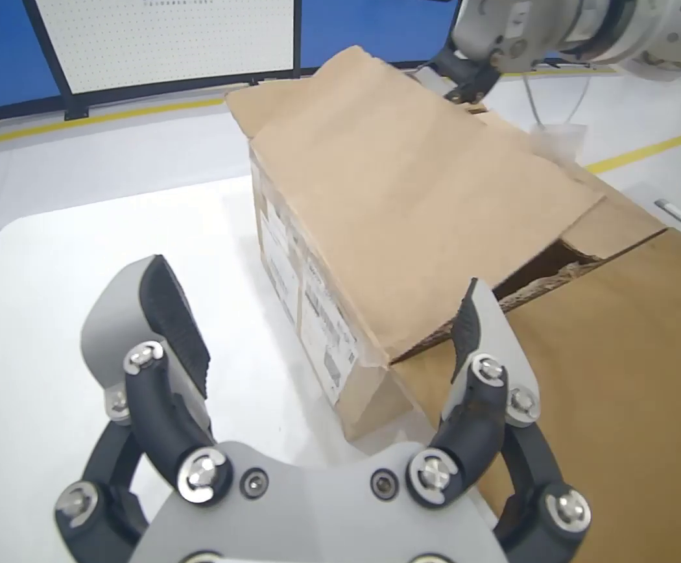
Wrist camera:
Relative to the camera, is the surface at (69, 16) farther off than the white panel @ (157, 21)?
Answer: Nope
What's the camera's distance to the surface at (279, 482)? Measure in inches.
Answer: 2.2 in
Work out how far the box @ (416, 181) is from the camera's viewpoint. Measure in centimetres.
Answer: 19.8 cm
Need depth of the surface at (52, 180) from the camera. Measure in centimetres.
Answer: 131.1 cm
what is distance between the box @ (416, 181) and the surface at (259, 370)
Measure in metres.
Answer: 0.230 m
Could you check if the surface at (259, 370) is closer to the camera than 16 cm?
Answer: Nope
